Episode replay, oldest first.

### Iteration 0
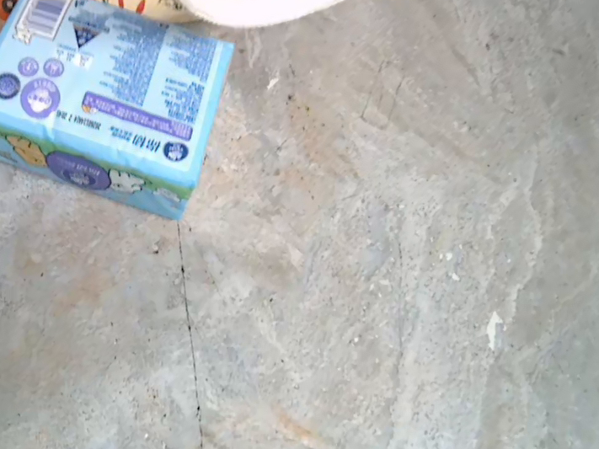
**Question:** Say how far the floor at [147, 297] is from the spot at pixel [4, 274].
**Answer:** 86 millimeters.

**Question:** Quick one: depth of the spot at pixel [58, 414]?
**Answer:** 299 millimeters.


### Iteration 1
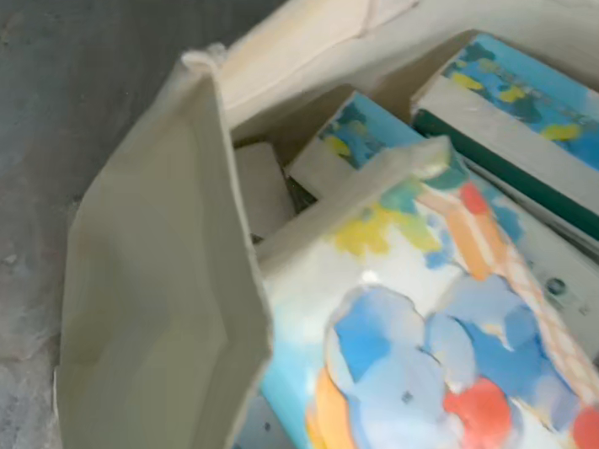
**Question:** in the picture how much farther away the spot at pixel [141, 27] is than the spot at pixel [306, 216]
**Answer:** 260 millimeters.

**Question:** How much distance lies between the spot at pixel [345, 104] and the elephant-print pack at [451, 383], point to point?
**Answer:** 150 millimeters.

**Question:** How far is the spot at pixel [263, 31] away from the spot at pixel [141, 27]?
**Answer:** 338 millimeters.

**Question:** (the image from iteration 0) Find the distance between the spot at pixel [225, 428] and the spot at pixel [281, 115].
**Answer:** 193 millimeters.

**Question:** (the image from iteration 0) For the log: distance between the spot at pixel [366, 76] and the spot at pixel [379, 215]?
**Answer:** 101 millimeters.

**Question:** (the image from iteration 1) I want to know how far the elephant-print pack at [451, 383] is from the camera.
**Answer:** 195 millimeters.

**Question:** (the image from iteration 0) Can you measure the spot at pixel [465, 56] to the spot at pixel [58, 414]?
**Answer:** 375 millimeters.

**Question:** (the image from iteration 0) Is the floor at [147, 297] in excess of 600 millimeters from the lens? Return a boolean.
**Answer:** False

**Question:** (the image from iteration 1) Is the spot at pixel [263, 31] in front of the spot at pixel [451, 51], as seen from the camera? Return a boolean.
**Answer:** True

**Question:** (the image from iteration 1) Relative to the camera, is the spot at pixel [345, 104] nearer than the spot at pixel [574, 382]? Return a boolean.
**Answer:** False

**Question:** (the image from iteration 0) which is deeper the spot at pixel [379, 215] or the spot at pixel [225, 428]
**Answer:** The spot at pixel [379, 215].

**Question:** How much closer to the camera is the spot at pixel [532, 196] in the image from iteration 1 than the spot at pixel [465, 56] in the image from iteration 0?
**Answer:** 170 millimeters.

